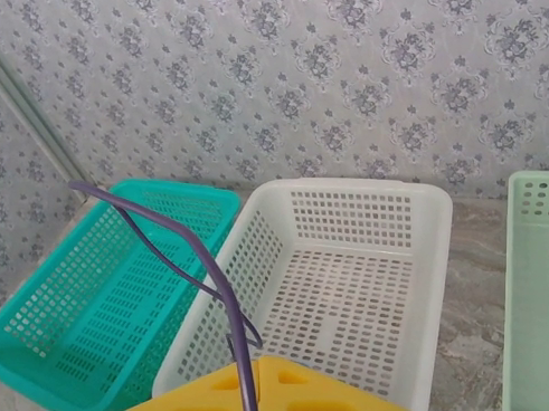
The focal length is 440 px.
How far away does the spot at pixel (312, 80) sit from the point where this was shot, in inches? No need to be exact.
roughly 24 in
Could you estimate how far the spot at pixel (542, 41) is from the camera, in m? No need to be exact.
roughly 0.49 m
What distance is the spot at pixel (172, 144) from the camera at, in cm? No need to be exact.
roughly 81 cm
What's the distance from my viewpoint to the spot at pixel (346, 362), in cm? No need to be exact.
roughly 51 cm
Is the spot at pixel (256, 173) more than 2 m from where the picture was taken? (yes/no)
no
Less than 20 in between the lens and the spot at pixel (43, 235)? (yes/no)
no
